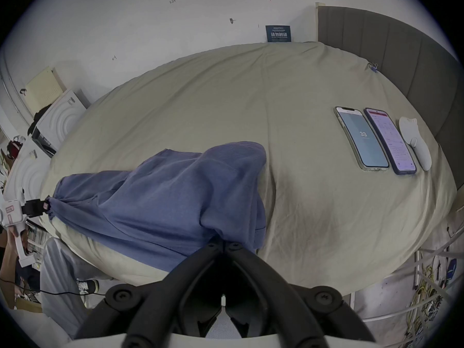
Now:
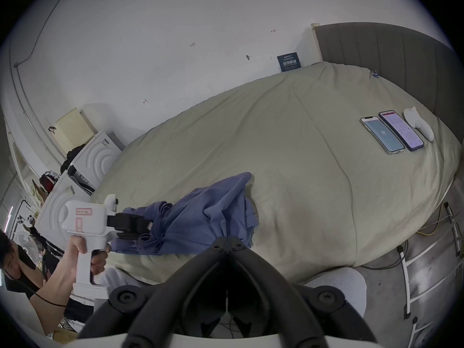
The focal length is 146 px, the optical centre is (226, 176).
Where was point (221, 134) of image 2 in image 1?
[156, 100]
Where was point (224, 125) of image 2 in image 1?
[165, 90]
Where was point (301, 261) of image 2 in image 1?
hidden
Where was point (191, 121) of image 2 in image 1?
[145, 82]
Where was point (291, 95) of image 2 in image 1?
[256, 63]
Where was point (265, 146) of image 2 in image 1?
[185, 121]
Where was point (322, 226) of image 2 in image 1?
hidden
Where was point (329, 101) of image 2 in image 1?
[300, 76]
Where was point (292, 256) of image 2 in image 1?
[153, 279]
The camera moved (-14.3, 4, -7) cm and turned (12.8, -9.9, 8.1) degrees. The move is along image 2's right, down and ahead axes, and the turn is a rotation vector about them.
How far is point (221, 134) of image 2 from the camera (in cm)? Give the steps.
Match in image 1: (156, 100)
Lens distortion: too large to triangulate
Depth by eye ≈ 50.2 cm
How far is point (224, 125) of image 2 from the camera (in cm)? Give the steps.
Match in image 1: (165, 90)
Lens distortion: too large to triangulate
Depth by eye ≈ 53.7 cm
